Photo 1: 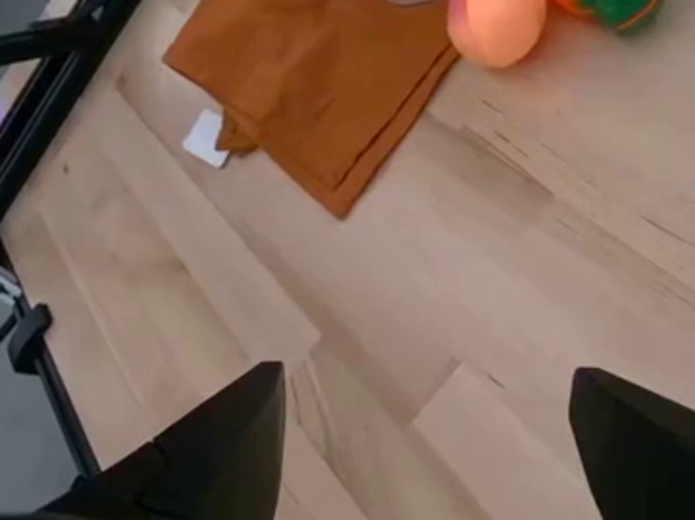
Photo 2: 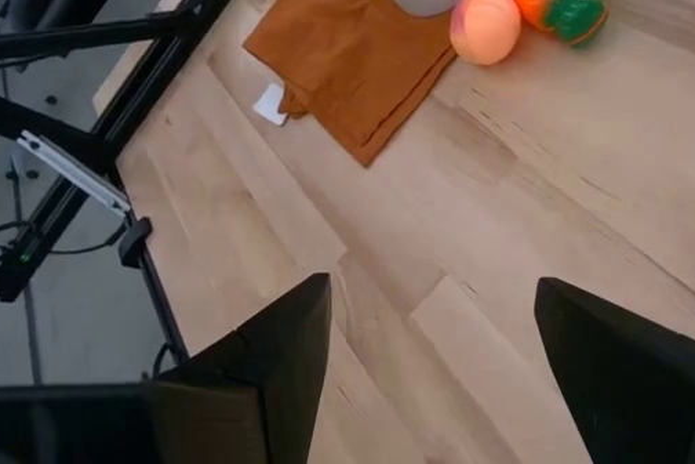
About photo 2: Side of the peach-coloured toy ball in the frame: right.
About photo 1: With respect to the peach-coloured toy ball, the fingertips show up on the left side of the frame.
